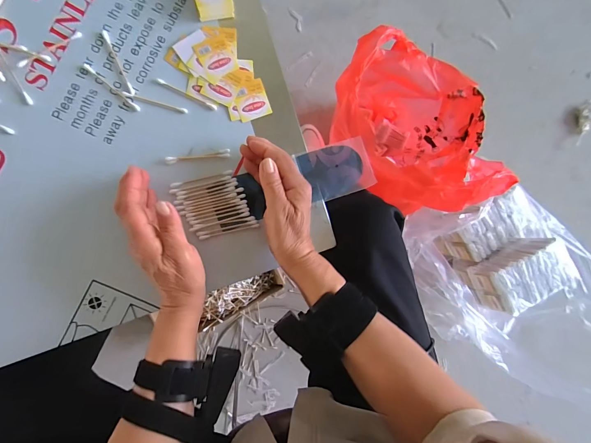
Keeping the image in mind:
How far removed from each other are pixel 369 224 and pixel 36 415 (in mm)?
562

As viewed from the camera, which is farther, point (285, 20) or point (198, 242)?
point (285, 20)

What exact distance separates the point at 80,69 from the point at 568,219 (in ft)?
4.65

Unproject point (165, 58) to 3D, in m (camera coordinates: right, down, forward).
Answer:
(-0.152, -0.191, 0.350)

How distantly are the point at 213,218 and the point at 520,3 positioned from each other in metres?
1.18

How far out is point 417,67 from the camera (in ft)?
1.96

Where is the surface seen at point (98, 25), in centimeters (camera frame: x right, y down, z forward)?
(-22.1, -22.1, 33.6)

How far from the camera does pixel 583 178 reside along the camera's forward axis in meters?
1.06

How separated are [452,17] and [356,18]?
32.3 cm

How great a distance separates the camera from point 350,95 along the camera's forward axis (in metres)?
0.57

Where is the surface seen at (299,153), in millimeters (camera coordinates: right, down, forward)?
(5, -86, 377)

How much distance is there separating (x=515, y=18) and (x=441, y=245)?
0.75 meters

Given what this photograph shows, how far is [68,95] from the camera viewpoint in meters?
0.34

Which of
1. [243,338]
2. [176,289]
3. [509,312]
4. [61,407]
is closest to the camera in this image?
[176,289]

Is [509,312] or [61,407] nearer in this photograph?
[61,407]

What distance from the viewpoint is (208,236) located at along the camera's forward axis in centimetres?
36.3

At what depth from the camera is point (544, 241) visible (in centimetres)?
71.9

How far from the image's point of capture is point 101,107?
342 mm

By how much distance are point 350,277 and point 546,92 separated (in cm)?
107.1

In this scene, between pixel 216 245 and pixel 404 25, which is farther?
pixel 404 25

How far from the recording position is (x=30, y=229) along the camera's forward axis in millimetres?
376

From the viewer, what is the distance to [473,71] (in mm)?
921

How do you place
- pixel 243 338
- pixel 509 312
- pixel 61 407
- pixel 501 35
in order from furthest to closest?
pixel 501 35 → pixel 243 338 → pixel 509 312 → pixel 61 407
